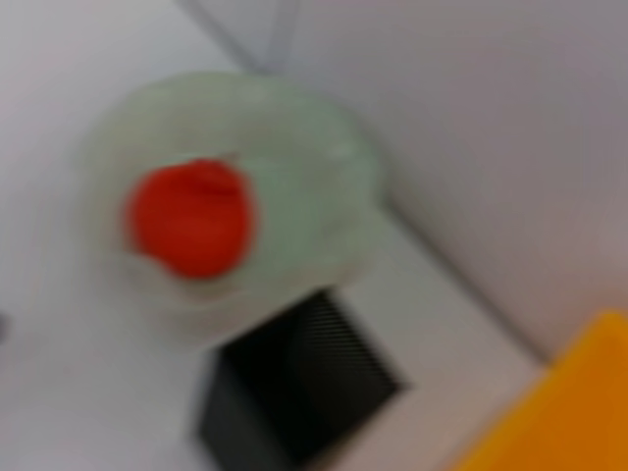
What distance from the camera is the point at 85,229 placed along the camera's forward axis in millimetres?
432

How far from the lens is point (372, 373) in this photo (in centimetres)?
31.2

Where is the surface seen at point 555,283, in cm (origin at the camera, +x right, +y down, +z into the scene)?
(16.5, 3.2, 42.1)

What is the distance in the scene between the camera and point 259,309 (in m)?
0.423

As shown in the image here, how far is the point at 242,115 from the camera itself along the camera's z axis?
48.7 centimetres

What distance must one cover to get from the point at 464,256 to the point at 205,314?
0.206 m

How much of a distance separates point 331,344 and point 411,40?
8.74 inches

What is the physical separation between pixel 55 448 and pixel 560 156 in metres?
0.347

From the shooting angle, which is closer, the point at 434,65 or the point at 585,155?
the point at 585,155

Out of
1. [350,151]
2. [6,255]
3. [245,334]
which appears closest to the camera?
[245,334]

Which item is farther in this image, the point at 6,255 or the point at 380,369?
the point at 6,255

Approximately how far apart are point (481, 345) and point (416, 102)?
189mm

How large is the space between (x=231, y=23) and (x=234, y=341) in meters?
0.384

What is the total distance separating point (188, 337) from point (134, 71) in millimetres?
271

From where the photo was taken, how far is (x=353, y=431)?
28.8cm

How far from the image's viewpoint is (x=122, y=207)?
0.416 metres

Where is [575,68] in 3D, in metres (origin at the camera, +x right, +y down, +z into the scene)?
(0.145, -0.096, 0.342)

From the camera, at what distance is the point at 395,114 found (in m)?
0.457

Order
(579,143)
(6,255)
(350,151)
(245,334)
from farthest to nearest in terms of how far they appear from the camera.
(350,151) > (6,255) > (579,143) > (245,334)

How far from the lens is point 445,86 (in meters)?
0.411

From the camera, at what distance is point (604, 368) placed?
1.152 ft

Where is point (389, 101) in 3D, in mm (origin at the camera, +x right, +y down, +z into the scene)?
(52, -104, 456)

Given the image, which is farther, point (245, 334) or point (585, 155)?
point (585, 155)
